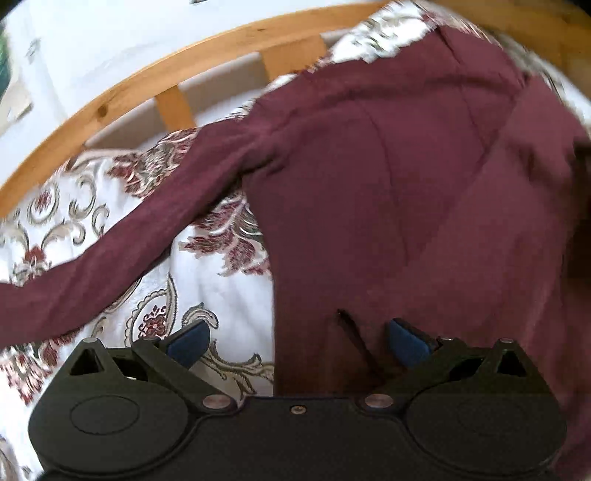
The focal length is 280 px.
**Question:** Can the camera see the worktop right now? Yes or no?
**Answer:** No.

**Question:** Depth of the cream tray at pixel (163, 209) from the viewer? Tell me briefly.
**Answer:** There isn't a cream tray in this view.

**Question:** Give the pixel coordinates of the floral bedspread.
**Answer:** (207, 289)

